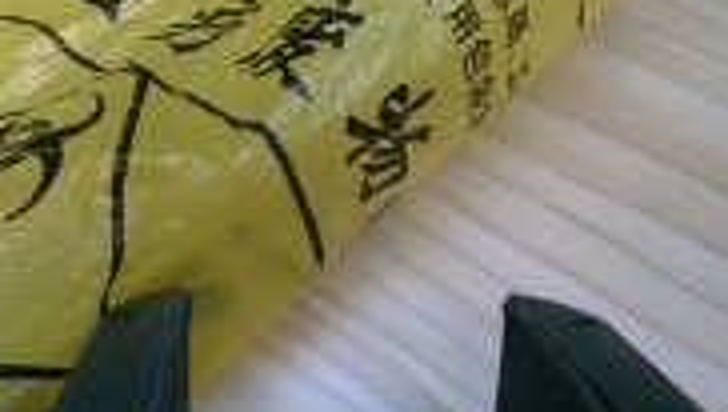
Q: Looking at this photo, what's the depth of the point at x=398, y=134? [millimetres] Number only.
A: 116
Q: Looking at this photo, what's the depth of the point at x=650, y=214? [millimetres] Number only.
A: 141
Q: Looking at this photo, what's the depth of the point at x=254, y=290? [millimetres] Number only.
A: 95
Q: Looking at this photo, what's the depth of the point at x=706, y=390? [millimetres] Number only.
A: 123
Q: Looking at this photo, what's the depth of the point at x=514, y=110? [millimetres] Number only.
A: 151
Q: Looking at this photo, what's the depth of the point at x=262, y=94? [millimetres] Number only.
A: 92
